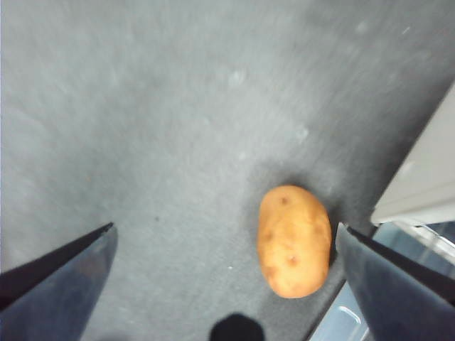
Operator: Distance between end-effector fingertips and the potato seen at <293, 241>?
A) 8 cm B) 5 cm C) 13 cm
Robot: C) 13 cm
Operator: Ignoring left-right and up-down, how far ahead of the fingers along the gripper's axis is the oven seen at <419, 181>?
A) 5 cm B) 8 cm
Robot: B) 8 cm
Operator: quick check: the oven seen at <419, 181> left or right of the tool tip
A) right B) left
Robot: A) right
